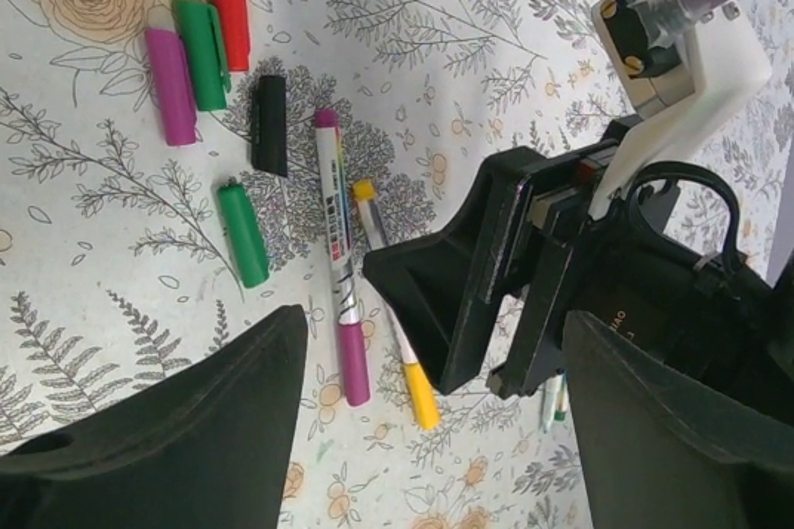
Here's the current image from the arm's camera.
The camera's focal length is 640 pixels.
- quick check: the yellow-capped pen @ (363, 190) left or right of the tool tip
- left
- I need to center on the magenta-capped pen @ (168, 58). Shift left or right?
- left
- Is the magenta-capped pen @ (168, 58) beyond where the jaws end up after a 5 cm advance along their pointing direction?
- yes
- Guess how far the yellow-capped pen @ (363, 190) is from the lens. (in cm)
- 30.0 cm
